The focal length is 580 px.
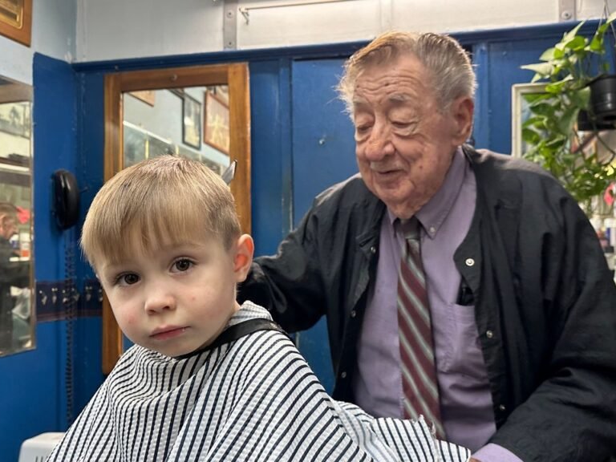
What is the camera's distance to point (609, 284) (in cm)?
118

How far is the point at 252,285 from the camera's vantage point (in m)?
1.45

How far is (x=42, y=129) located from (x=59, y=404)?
1.46m

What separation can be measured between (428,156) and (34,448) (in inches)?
91.5

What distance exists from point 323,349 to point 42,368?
56.6 inches

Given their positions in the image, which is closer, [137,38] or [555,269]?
[555,269]

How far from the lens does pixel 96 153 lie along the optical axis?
10.9 ft

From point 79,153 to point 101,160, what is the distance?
13 centimetres

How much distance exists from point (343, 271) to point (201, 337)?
1.84 feet

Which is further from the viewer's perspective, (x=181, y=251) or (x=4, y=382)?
(x=4, y=382)

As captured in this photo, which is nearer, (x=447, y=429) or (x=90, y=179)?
(x=447, y=429)

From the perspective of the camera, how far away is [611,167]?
88.0 inches

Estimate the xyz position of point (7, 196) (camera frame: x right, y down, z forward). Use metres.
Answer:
(-1.41, -0.16, 2.77)

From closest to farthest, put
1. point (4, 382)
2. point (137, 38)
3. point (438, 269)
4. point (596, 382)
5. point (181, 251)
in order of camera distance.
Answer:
point (181, 251), point (596, 382), point (438, 269), point (4, 382), point (137, 38)

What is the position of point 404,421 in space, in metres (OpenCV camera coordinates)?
(0.18, 0.36, 1.10)

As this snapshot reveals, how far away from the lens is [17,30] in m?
2.86

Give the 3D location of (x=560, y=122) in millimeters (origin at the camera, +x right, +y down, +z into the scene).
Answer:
(937, -404, 2146)

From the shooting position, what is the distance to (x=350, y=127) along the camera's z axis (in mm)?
2980

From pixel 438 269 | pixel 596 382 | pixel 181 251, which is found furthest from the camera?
pixel 438 269

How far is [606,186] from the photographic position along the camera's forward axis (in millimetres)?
2269

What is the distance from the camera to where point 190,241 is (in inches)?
37.8

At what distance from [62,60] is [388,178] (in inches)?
100

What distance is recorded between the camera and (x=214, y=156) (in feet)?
16.5
